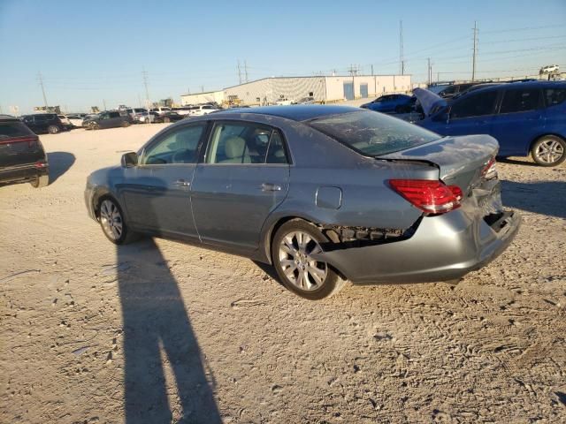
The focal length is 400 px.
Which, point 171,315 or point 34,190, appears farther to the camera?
point 34,190

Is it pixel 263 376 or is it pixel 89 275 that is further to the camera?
pixel 89 275

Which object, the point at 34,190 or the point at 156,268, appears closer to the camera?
the point at 156,268

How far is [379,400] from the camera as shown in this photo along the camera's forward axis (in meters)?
2.30

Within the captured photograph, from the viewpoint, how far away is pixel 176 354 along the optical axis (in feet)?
9.38

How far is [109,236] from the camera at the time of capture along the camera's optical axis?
17.5ft

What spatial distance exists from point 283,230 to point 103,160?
39.1ft

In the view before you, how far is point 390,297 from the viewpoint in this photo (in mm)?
3418

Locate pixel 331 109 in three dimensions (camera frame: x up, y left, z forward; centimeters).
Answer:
(101, -47, 398)

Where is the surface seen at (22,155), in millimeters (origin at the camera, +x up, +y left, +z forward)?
(1262, 5760, 8945)

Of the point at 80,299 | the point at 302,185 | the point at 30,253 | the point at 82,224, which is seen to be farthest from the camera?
the point at 82,224

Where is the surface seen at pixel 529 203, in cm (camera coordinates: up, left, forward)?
(11, -337, 553)

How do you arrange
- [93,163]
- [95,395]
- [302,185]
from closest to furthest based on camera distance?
[95,395] < [302,185] < [93,163]

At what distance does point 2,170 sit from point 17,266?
499cm

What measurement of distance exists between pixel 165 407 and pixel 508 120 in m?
7.76

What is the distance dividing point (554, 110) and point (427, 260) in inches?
246

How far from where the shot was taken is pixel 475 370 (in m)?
2.47

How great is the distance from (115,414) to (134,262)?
243 cm

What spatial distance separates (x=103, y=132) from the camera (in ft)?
95.8

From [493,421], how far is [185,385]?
5.75 feet

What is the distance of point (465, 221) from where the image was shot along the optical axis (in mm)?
2758

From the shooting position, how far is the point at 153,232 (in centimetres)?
465

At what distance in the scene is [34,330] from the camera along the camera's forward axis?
333 centimetres
